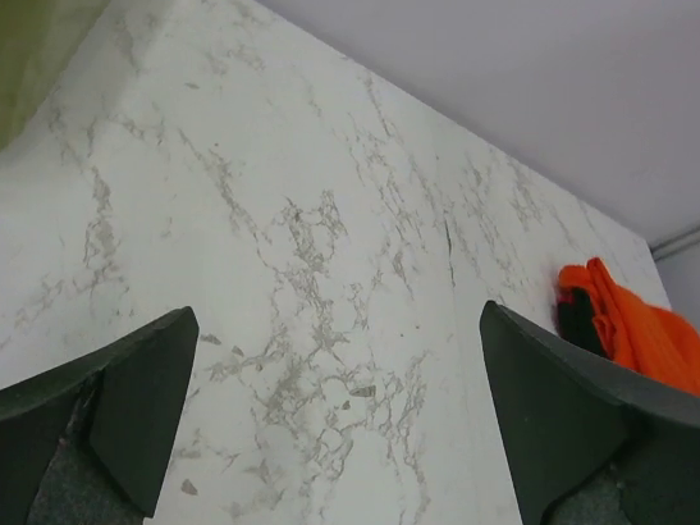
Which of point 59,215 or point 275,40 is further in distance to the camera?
point 275,40

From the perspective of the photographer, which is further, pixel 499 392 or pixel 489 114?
pixel 489 114

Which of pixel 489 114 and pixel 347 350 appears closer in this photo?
pixel 347 350

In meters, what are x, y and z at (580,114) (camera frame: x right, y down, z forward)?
(0.310, -0.199, 0.674)

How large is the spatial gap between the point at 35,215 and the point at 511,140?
2.004ft

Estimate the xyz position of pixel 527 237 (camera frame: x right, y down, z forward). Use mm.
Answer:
(229, -32, 649)

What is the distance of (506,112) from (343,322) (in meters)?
0.424

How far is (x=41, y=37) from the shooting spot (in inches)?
8.86

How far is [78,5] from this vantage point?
0.265 meters

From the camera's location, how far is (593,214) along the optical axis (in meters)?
0.813

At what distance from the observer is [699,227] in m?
0.874

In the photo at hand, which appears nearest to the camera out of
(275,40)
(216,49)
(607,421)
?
(607,421)

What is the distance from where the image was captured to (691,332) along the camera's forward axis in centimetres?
65.0

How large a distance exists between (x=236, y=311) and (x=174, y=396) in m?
0.226

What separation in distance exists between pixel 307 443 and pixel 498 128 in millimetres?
528

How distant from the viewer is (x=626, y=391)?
0.278 ft

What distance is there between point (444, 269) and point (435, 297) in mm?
42

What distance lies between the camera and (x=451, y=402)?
1.430ft

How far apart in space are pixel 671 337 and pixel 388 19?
0.508 m

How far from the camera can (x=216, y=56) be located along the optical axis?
1.508 ft

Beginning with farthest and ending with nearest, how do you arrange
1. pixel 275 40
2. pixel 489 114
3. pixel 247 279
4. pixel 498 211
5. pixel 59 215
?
pixel 489 114 > pixel 498 211 > pixel 275 40 > pixel 247 279 > pixel 59 215

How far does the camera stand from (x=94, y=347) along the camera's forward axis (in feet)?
0.944

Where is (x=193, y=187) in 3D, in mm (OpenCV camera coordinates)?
(-119, -57, 379)
